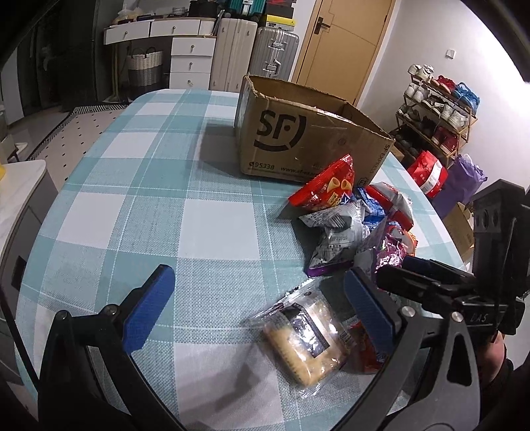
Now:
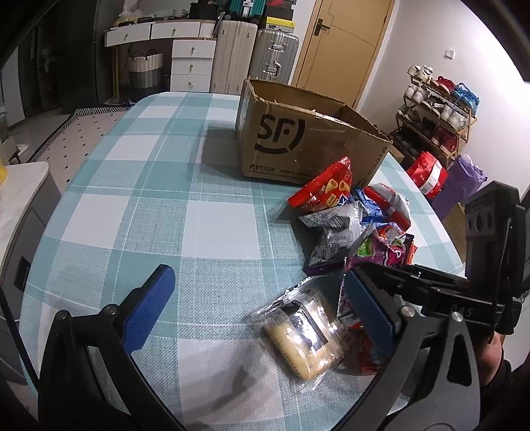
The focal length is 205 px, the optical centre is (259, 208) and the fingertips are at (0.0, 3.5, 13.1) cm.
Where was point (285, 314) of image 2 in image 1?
[285, 318]
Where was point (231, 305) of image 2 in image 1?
[229, 308]
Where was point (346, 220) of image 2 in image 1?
[348, 220]
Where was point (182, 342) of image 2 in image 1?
[178, 346]
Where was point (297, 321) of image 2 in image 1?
[297, 325]
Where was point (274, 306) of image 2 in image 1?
[274, 309]
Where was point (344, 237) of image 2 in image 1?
[345, 238]
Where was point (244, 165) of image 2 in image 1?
[244, 163]
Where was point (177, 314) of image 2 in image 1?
[173, 317]
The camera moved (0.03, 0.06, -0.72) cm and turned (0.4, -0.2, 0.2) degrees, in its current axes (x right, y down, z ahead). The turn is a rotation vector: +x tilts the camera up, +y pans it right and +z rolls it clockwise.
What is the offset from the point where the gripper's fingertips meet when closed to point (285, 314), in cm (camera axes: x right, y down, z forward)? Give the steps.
Same point in image 1: (285, 318)
Lens distortion: too large to triangulate
Depth by eye ≈ 14.5 cm
Right of the camera ≈ 2.0 cm
Down from the camera ≈ 8.4 cm
From the fingertips = (right, down, depth) - fingertips = (2.0, 8.4, 14.5) - (0.0, 3.5, 13.1) = (2.0, 4.9, 1.4) cm
Would the fingertips close on that exact spot? no
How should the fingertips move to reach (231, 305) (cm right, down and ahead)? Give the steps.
Same point in image 1: (229, 308)
Lens distortion: small
With the camera's turn undone = (229, 308) rotated by (-0.4, 0.2, -0.2) degrees = (230, 310)
Disparity in y = 310 - 305 = 5 px, too small to triangulate
Depth by eye ≈ 15.6 cm
Right of the camera ≈ -2.4 cm
Down from the camera ≈ 8.0 cm
From the fingertips = (right, down, depth) - fingertips = (-2.4, 8.0, 15.6) - (0.0, 3.5, 13.1) = (-2.4, 4.5, 2.5) cm
Would the fingertips close on that exact spot? no
